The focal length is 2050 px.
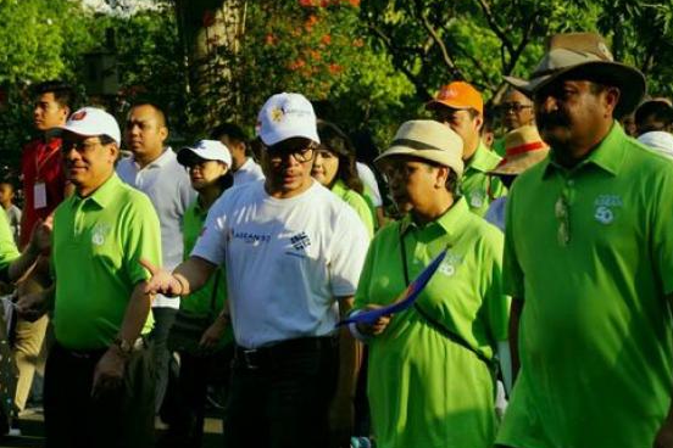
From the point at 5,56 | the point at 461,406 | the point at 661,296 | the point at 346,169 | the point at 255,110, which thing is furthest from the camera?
the point at 5,56

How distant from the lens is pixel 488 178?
11.5 metres

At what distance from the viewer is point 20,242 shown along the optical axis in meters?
14.1

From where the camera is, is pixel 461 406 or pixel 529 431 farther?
pixel 461 406

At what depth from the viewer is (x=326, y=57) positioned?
20647 millimetres

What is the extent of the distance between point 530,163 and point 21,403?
6.31 metres

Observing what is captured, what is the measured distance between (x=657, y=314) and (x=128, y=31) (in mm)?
15360

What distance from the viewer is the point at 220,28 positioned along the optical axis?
66.6 feet

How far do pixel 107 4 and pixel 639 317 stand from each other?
608 inches

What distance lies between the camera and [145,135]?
13679mm

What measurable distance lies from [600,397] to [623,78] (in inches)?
39.4

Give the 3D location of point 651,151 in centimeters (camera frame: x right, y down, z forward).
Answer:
(96, -22, 625)

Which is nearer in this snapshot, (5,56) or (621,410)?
(621,410)

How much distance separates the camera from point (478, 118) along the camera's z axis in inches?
477

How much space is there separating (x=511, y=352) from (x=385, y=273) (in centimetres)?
122

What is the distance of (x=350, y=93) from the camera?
90.5ft

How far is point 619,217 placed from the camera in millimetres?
6118

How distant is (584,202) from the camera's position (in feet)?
20.4

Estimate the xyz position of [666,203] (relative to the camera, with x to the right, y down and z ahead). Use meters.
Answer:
(0.97, -0.06, 6.05)

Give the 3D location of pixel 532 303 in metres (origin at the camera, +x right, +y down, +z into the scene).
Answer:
(0.61, 0.25, 6.39)

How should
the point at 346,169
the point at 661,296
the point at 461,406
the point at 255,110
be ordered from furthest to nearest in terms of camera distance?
the point at 255,110
the point at 346,169
the point at 461,406
the point at 661,296

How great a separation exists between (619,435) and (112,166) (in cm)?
420
